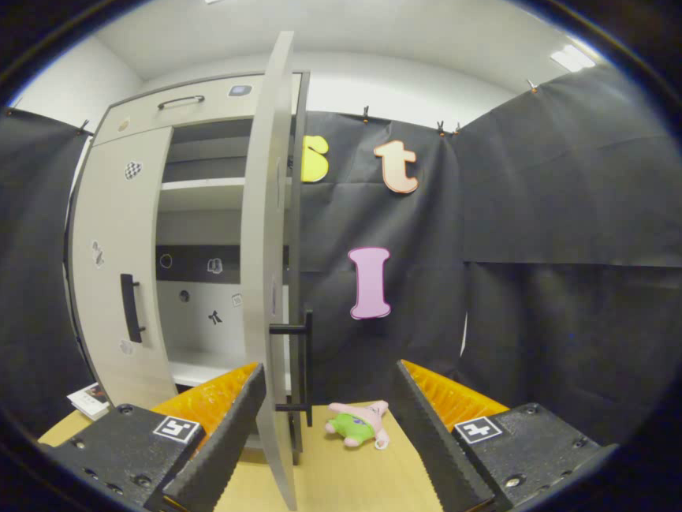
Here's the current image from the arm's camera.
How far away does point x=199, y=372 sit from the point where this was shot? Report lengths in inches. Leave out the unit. 19.1
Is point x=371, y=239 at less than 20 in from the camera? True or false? False
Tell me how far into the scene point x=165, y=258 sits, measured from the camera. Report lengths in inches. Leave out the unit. 25.3
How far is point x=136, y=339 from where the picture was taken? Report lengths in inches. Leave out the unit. 12.7
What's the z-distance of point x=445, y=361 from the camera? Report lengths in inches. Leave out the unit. 39.2
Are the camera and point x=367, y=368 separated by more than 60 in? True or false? False
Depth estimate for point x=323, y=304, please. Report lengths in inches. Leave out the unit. 35.9
